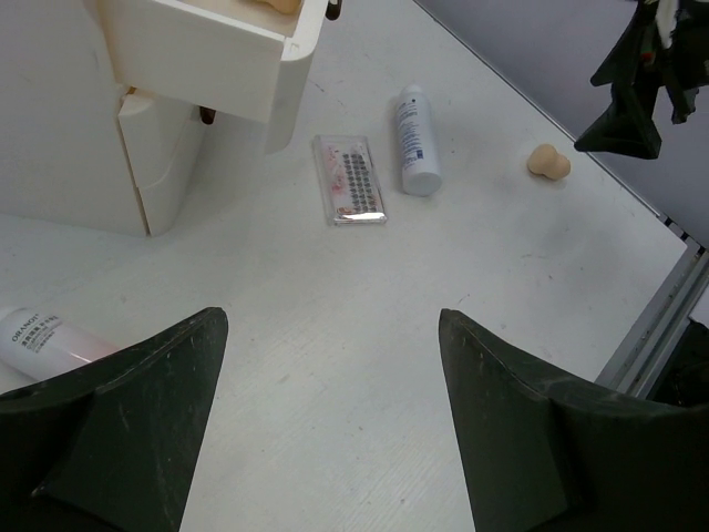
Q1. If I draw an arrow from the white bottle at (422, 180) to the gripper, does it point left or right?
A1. left

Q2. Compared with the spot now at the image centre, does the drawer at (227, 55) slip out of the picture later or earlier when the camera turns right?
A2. earlier

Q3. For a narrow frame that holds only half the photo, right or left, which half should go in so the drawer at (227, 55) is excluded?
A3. right

